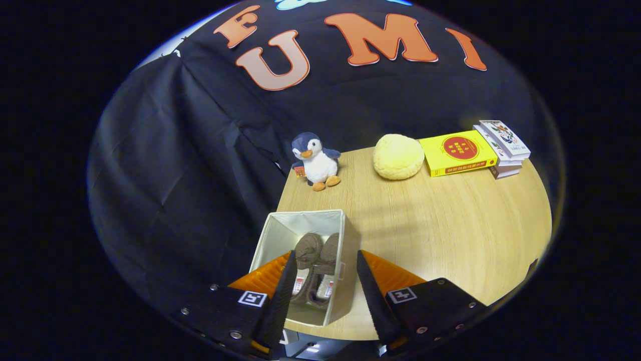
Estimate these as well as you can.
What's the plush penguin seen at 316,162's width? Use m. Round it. 0.15 metres.
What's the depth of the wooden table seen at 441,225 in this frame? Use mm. 336 millimetres.
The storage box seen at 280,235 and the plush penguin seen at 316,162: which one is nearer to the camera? The storage box.
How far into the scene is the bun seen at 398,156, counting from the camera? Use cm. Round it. 42 centimetres.
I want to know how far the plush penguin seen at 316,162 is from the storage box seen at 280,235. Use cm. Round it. 29 centimetres.
